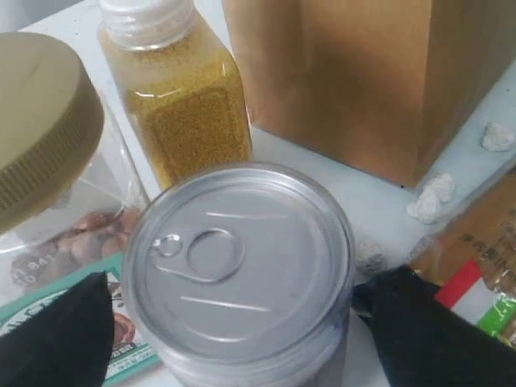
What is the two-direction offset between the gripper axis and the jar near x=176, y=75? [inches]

left: 1.1 in, up: 2.1 in

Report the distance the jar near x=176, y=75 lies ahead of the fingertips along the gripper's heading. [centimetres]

9.1 cm

